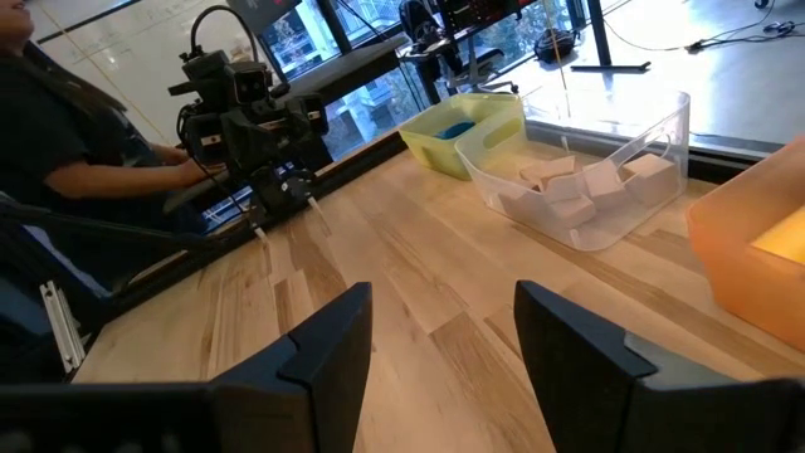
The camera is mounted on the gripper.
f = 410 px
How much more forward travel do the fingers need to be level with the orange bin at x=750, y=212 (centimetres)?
15.2 centimetres or so.
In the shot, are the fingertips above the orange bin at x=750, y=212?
No.
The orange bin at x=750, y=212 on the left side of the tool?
No
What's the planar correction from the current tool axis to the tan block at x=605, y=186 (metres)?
Shift 0.141 metres right and 0.026 metres down.
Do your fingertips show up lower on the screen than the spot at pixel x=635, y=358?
No.
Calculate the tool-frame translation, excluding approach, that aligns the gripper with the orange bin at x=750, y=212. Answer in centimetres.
Move 20.8 centimetres right and 2.7 centimetres down.
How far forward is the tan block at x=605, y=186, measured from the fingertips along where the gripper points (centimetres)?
It's 21.1 centimetres.
